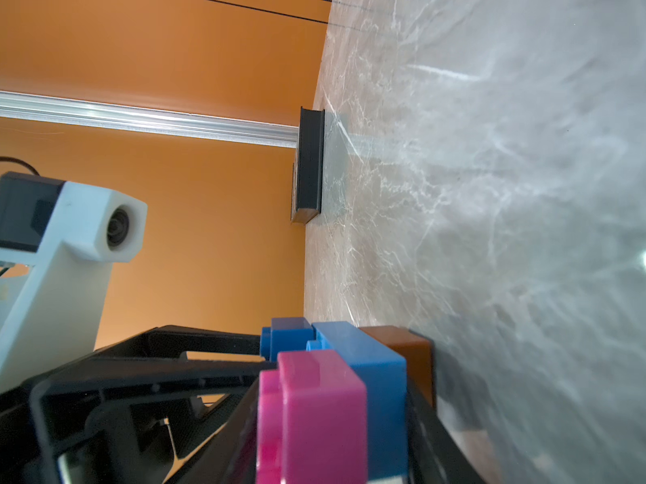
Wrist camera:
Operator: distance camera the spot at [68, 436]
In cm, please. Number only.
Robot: 9.2
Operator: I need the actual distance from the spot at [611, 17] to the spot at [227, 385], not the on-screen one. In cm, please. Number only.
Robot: 14.8
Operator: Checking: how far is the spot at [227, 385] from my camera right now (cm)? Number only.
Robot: 11.3
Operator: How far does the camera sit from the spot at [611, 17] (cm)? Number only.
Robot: 4.9
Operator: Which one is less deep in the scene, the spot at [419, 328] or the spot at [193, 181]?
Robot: spot at [419, 328]
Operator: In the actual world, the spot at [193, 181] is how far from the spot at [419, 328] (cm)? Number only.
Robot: 73.4
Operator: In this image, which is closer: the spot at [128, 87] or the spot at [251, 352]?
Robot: spot at [251, 352]
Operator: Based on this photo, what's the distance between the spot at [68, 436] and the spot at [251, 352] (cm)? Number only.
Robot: 7.8
